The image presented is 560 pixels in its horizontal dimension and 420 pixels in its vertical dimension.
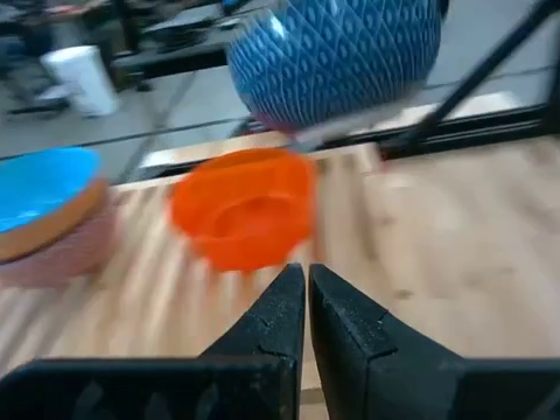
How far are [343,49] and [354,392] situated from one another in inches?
5.47

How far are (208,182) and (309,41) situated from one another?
19.2 centimetres

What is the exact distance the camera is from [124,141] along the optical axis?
3.04 m

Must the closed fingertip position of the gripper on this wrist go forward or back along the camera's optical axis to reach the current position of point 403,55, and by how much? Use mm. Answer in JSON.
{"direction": "forward", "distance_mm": 60}

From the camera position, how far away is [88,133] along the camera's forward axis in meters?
3.31

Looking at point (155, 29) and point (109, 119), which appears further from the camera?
point (109, 119)

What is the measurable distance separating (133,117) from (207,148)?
293.1 cm

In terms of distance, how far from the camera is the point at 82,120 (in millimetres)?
3584

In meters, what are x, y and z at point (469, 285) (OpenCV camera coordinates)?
(0.216, 0.086, 0.433)

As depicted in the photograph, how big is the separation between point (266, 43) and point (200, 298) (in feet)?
0.60

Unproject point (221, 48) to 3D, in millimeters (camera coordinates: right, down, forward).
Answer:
(-157, -428, 1000)

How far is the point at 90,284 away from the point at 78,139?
343.0 centimetres

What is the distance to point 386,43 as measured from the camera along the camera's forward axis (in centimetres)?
16.4

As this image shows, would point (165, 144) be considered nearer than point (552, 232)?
No

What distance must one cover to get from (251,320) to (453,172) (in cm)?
60.3

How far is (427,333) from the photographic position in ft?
1.30

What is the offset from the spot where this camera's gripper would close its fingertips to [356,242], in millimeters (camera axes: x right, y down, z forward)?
(50, 4, 177)

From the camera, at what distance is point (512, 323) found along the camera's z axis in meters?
0.39

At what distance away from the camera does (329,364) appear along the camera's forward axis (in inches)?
3.16

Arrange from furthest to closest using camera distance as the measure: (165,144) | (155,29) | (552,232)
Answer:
(165,144) > (155,29) > (552,232)

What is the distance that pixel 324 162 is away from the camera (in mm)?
380

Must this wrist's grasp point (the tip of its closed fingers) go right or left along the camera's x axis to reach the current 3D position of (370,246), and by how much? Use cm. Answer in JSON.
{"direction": "right", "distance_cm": 5.9}

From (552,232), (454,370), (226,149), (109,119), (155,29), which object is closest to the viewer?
(454,370)

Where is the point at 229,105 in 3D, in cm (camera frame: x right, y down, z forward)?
(-42.8, -87.3, 316.3)

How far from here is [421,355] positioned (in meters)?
0.06

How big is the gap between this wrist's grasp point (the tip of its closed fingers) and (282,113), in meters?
0.10

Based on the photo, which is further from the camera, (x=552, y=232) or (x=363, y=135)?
(x=363, y=135)
